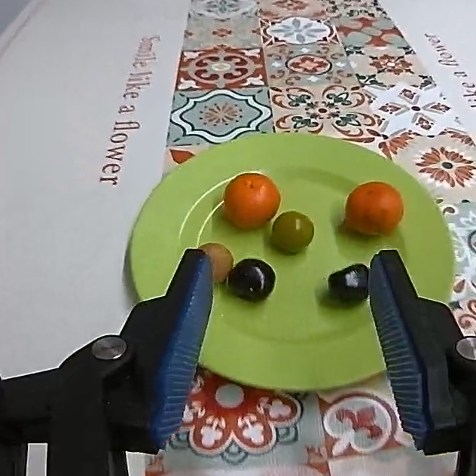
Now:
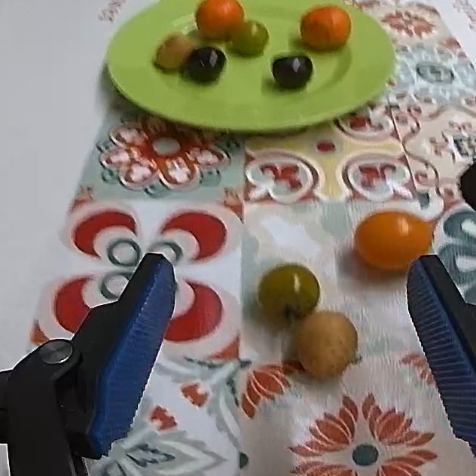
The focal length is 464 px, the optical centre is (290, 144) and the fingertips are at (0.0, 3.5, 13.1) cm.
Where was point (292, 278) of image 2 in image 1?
out of view
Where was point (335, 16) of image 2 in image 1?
[385, 199]
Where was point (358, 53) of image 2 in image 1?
[409, 236]
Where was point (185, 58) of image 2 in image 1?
[227, 274]
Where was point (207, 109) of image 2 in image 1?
[270, 360]
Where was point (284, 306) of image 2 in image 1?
out of view
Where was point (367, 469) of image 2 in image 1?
out of view
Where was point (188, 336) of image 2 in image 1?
out of view
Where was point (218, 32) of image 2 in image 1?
[254, 224]
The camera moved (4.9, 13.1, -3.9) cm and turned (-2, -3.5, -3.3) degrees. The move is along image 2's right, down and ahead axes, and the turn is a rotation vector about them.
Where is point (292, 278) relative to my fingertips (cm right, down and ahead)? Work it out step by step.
Match in image 1: out of view, so can't triangulate
Depth ≈ 18.9 cm
Right of the camera = (x − centre x) × depth / focal length = (292 − 290) × 18.9 / 464 = 0.1 cm
Down from the camera = (y − centre y) × depth / focal length = (278 − 144) × 18.9 / 464 = 5.5 cm
From the fingertips = (right, down, depth) − fingertips = (0.1, 5.5, 18.9) − (0.0, 3.5, 13.1) = (0.1, 2.0, 5.8) cm
If I closed now, would that point be between the fingertips? no
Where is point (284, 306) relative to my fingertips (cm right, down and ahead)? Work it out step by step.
Match in image 1: out of view, so can't triangulate
Depth ≈ 18.3 cm
Right of the camera ≈ -0.3 cm
Down from the camera ≈ 6.7 cm
From the fingertips = (right, down, depth) − fingertips = (-0.3, 6.7, 18.3) − (0.0, 3.5, 13.1) = (-0.3, 3.2, 5.2) cm
If I closed now, would that point be between the fingertips? no
